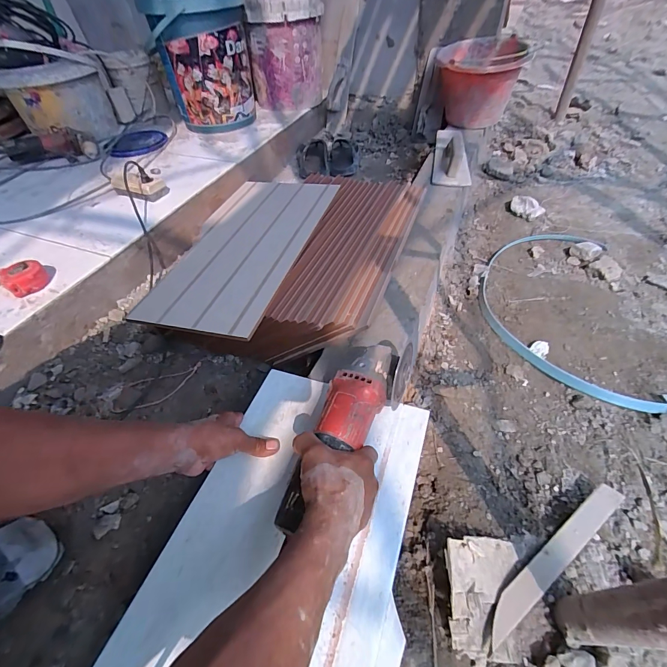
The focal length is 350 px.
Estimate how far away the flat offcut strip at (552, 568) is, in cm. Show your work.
Endpoints: (614, 489), (491, 640)
Actual size ≈ 24.1 cm
Size in the image = √((614 - 491)² + (640 - 489)²) = 195 px
Depth = focal length × actual size / size in the image = 350 × 24.1 / 195 = 43.3 cm
